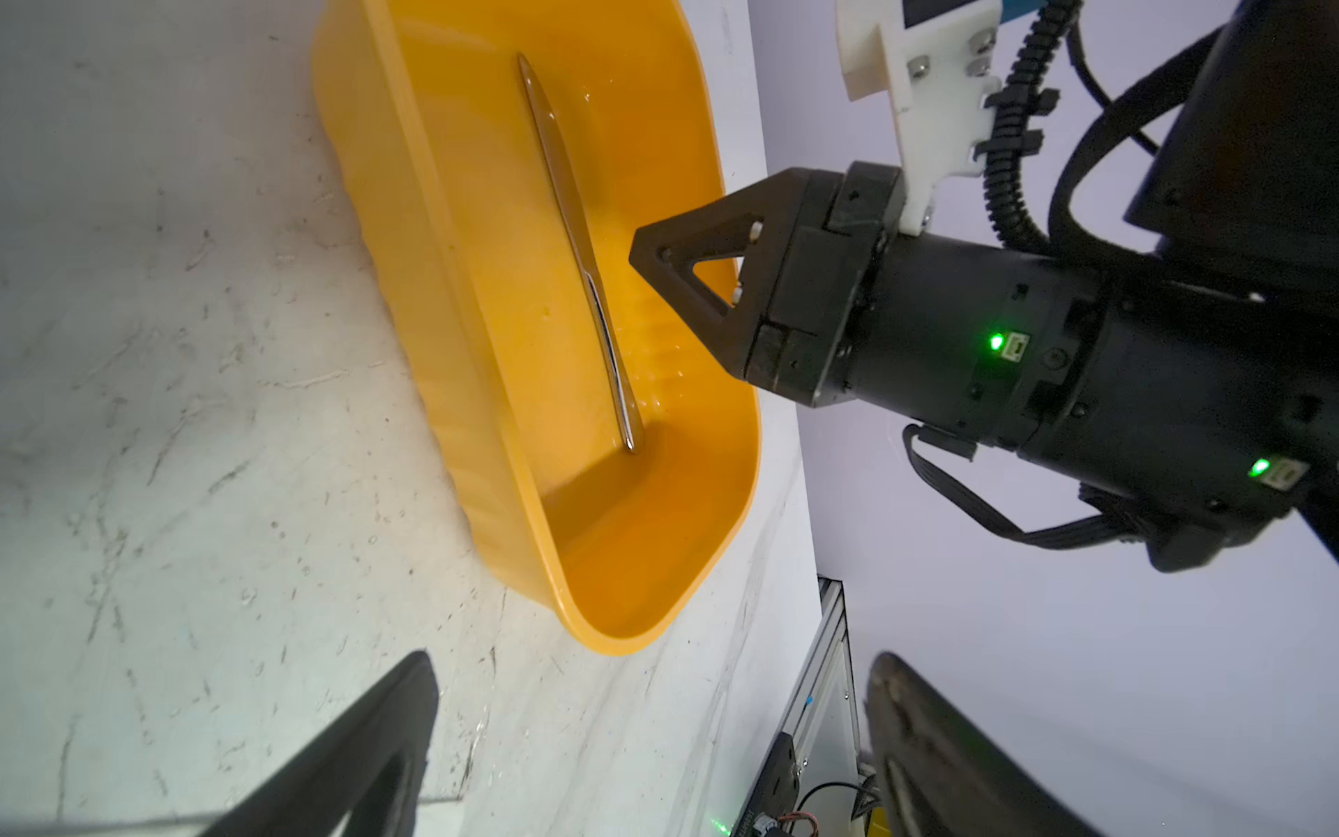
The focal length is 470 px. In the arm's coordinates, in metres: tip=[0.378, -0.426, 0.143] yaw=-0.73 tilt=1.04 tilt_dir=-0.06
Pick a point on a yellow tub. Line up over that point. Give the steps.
Yellow tub: at (602, 527)
Where the gripper would land: (377, 590)
Offset right in the image ≈ 0.103 m
Offset up in the image ≈ 0.011 m
Image right, in the arm's axes = (cos(yaw), sin(yaw)) = (cos(-0.73), sin(-0.73)) = (0.745, -0.667)
Image up, in the arm's axes = (-sin(yaw), cos(yaw)) = (0.667, 0.745)
Move = offset right × image right + offset up × image up = 0.103 × (0.745, -0.667) + 0.011 × (0.667, 0.745) = (0.084, -0.061) m
New position = tip + move = (0.378, -0.426) + (0.084, -0.061) = (0.462, -0.487) m
Distance to move = √(0.084² + (-0.061)²) = 0.104 m
Lined up already (within 0.02 m)? 0.104 ≥ 0.02, so no
